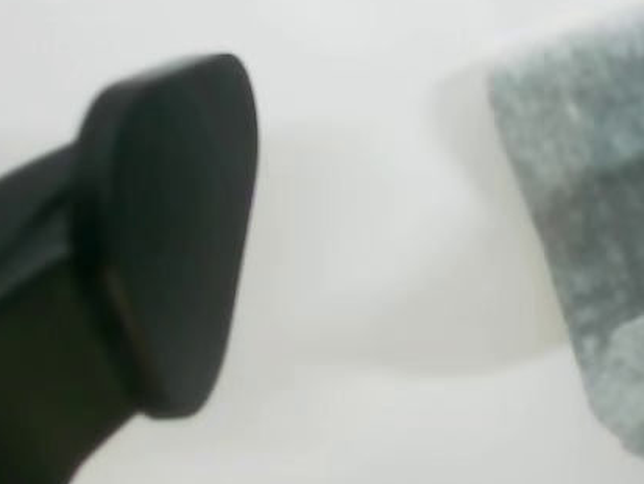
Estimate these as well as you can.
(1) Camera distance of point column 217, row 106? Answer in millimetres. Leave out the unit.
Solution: 106
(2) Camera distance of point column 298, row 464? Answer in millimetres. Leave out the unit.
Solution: 294
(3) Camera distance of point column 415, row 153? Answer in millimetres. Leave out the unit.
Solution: 231
